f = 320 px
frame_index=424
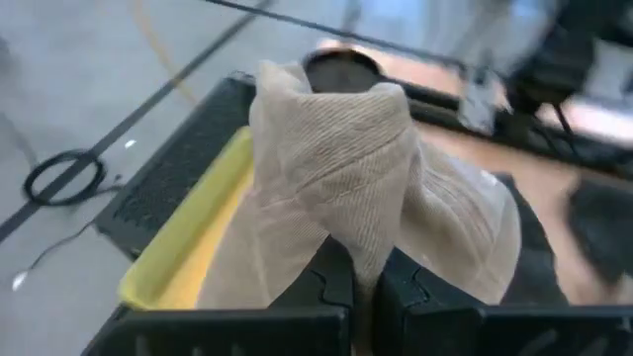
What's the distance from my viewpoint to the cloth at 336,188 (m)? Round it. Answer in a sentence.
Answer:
The z-distance from the camera to the cloth at 336,188 is 0.08 m.
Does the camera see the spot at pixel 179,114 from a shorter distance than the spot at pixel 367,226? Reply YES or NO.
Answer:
NO
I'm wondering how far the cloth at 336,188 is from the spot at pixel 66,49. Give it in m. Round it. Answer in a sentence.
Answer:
Measured in 3D, the distance from the spot at pixel 66,49 to the cloth at 336,188 is 2.68 m.
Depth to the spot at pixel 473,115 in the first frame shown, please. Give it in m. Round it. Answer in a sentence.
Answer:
The depth of the spot at pixel 473,115 in the first frame shown is 0.53 m.
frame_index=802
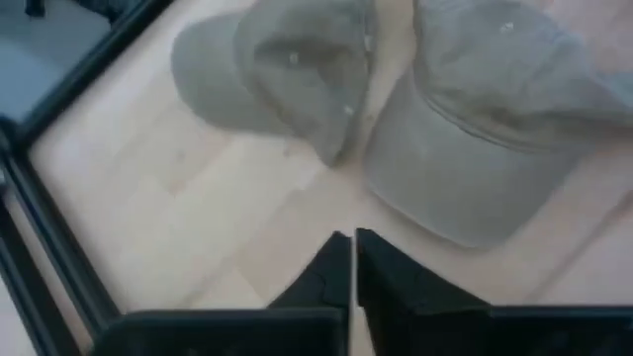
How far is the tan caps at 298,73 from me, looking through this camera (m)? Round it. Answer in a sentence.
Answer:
The distance between the lens and the tan caps at 298,73 is 0.25 m.
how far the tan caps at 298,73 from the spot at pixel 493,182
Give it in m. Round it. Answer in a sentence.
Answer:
The tan caps at 298,73 and the spot at pixel 493,182 sit about 0.17 m from each other.
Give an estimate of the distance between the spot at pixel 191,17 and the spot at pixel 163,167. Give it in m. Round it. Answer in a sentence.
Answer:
The spot at pixel 191,17 and the spot at pixel 163,167 are 0.19 m apart.
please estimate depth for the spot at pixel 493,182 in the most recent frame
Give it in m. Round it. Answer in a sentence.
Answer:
The distance from the camera to the spot at pixel 493,182 in the most recent frame comes out to 0.23 m.
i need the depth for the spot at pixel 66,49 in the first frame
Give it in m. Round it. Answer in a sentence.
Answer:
The distance from the camera to the spot at pixel 66,49 in the first frame comes out to 2.04 m.
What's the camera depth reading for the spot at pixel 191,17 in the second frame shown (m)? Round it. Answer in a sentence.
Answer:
Judging by eye, the spot at pixel 191,17 in the second frame shown is 0.39 m from the camera.
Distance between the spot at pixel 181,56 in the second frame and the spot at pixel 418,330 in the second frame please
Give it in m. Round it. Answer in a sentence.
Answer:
The real-world distance between the spot at pixel 181,56 in the second frame and the spot at pixel 418,330 in the second frame is approximately 0.34 m.
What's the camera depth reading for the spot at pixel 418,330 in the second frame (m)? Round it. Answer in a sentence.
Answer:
From where the picture was taken, the spot at pixel 418,330 in the second frame is about 0.05 m away.
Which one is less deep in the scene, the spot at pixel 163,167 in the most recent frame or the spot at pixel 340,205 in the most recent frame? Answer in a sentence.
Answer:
From the camera's viewpoint, the closer of the spot at pixel 163,167 in the most recent frame and the spot at pixel 340,205 in the most recent frame is the spot at pixel 340,205 in the most recent frame.
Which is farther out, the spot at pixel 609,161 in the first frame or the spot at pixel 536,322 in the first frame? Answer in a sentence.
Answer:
As for the spot at pixel 609,161 in the first frame and the spot at pixel 536,322 in the first frame, the farther away is the spot at pixel 609,161 in the first frame.
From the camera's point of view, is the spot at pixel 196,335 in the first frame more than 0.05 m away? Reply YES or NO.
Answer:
NO
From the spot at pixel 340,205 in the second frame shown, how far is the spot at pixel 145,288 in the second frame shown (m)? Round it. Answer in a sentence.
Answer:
The direct distance between the spot at pixel 340,205 in the second frame shown and the spot at pixel 145,288 in the second frame shown works out to 0.21 m.
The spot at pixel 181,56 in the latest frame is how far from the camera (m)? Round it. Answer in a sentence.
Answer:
The estimated depth of the spot at pixel 181,56 in the latest frame from the camera is 0.32 m.
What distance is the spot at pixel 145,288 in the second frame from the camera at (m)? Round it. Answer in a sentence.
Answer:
The spot at pixel 145,288 in the second frame sits 0.32 m from the camera.
